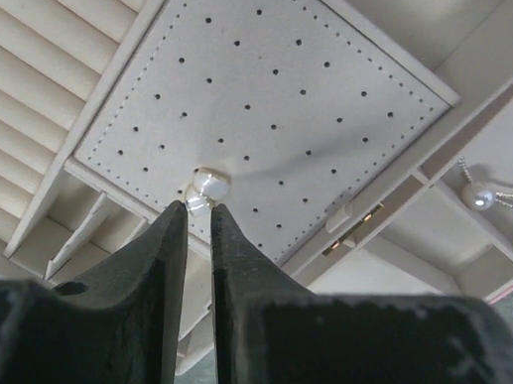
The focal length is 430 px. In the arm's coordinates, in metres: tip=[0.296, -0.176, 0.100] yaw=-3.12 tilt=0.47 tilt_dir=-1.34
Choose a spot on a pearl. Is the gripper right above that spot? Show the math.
Pearl: at (476, 194)
Spot straight below the gripper: (206, 185)
Error right in the picture ≈ 0.130 m
Error up in the picture ≈ -0.027 m
Picture right, in the arm's axes = (cos(yaw), sin(yaw)) = (cos(-3.12), sin(-3.12)) = (-1.000, -0.022)
Picture up, in the arm's axes = (-sin(yaw), cos(yaw)) = (0.022, -1.000)
Move = error right × picture right + error up × picture up = 0.130 × (-1.000, -0.022) + (-0.027) × (0.022, -1.000) = (-0.131, 0.024) m
New position = tip + move = (0.296, -0.176) + (-0.131, 0.024) = (0.165, -0.152) m
Length of the move = √((-0.131)² + 0.024²) = 0.133 m
Lined up (within 0.02 m)? 0.133 ≥ 0.02, so no
